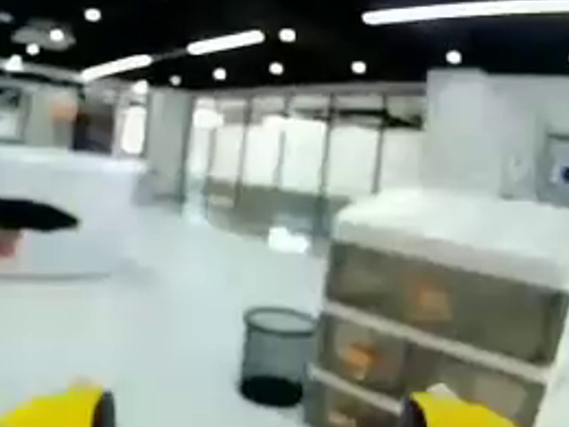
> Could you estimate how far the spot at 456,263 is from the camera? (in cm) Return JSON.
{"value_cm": 33.2}
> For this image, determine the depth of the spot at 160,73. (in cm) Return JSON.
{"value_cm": 496.4}
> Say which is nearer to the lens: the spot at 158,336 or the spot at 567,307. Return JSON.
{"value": "spot at 567,307"}
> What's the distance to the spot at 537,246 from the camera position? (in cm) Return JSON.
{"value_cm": 30.5}
